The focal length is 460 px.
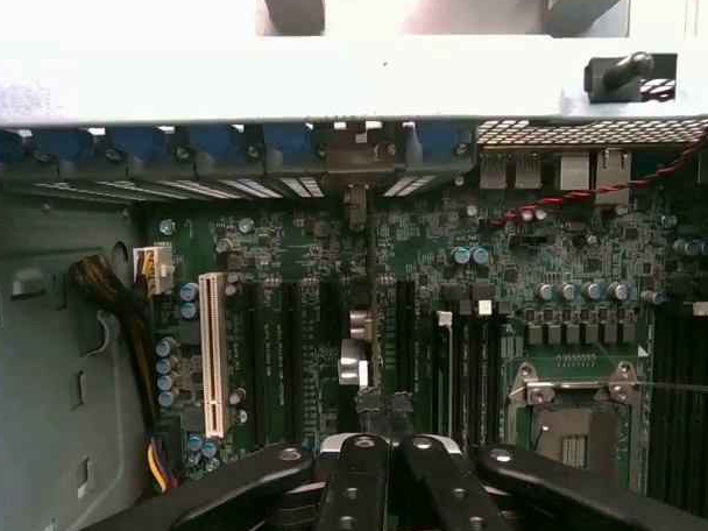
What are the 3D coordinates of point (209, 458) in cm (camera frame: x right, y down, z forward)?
(-8.0, 10.7, 25.2)

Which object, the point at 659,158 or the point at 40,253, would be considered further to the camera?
the point at 659,158

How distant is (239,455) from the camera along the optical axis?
0.831 feet

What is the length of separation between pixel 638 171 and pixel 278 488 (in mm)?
238

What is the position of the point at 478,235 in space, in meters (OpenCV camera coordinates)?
(0.067, -0.016, 0.247)

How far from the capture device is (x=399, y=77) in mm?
94

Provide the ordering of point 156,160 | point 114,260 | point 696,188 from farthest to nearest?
point 696,188, point 114,260, point 156,160

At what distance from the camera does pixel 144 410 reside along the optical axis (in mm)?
245

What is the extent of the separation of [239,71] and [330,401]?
0.20 meters

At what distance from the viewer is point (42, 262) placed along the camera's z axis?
0.555 ft

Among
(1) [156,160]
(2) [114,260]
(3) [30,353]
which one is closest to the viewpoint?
(1) [156,160]

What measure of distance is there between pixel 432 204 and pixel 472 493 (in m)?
0.18

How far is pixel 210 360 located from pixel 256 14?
0.619 feet

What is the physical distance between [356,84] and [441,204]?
15.9 cm

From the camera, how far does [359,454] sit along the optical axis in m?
0.10

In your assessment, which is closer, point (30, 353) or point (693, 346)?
point (30, 353)

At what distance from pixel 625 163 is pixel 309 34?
0.18 metres

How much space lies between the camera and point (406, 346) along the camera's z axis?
24.8cm

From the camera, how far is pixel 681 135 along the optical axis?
0.640ft

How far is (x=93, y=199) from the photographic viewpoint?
197 millimetres

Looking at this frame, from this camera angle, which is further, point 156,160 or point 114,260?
point 114,260

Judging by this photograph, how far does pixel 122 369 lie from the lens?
22.8 centimetres

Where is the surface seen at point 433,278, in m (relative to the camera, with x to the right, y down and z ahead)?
(0.043, 0.007, 0.248)
